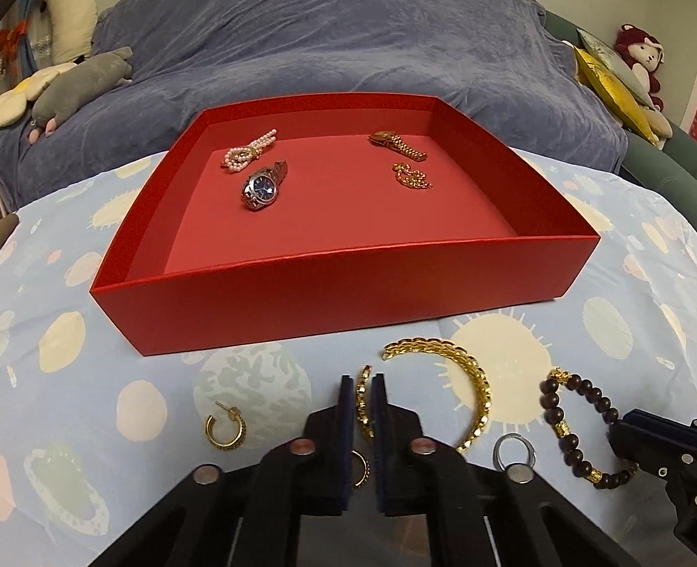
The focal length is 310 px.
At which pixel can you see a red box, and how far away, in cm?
[343, 293], 12.2 cm

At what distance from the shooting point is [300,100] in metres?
0.265

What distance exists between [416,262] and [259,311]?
0.064 m

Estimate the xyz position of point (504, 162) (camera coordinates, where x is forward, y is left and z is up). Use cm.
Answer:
(19.7, -11.2, 9.2)

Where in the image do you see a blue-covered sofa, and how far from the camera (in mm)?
(338, 46), 794 mm

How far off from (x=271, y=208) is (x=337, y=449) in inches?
6.72

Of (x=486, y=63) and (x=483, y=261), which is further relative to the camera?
(x=486, y=63)

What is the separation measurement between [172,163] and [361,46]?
3.074ft

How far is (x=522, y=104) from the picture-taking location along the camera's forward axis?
66.4 centimetres

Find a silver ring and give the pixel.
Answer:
(514,449)

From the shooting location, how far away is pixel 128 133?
57.7 cm

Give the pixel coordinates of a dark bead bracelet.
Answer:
[572, 427]

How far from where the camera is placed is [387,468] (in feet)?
0.228

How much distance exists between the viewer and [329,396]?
12.2cm

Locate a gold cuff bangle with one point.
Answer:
(469, 379)

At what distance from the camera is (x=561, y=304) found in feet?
0.528

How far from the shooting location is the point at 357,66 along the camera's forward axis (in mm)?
635

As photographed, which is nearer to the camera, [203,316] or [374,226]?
[203,316]

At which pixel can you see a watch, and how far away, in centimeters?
[261, 188], 20.5 centimeters

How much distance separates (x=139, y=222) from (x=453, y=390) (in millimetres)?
179

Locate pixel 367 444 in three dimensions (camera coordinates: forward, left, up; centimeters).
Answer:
(11.0, -0.7, -6.2)

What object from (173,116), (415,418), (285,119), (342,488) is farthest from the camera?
(173,116)

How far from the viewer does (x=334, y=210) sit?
20.8cm
